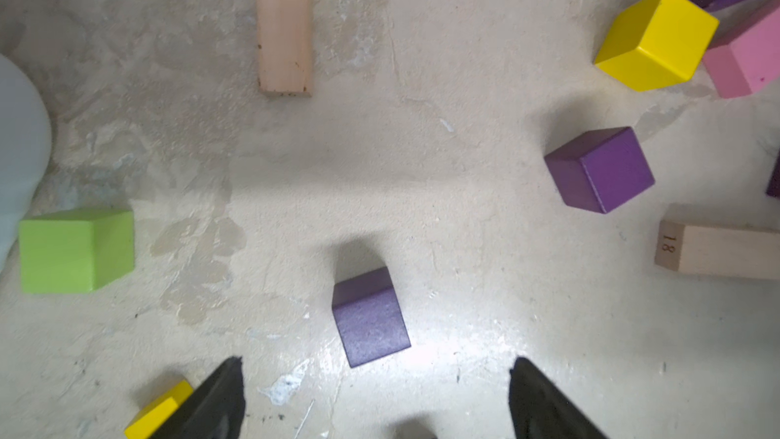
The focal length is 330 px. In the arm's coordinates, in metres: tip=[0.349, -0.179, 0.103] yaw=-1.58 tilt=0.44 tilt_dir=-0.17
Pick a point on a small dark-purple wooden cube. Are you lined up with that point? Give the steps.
Small dark-purple wooden cube: at (371, 317)
Spot straight below the gripper: (369, 297)
Gap right in the picture ≈ 0.001 m
Gap up in the picture ≈ -0.008 m
Picture right, in the arm's axes = (cos(yaw), sin(yaw)) = (cos(-1.58), sin(-1.58)) = (-0.009, -1.000)
Picture up, in the arm's axes = (-sin(yaw), cos(yaw)) = (1.000, -0.009)
Move = gap right * picture right + gap up * picture up = 0.001 * (-0.009, -1.000) + (-0.008) * (1.000, -0.009) = (-0.008, -0.001) m
Target = tip + move = (0.349, -0.179) + (-0.008, -0.001) = (0.341, -0.180) m
Length of the move = sqrt((-0.008)^2 + (-0.001)^2) = 0.008 m
Lined up (within 0.02 m)? 0.008 < 0.02, so yes
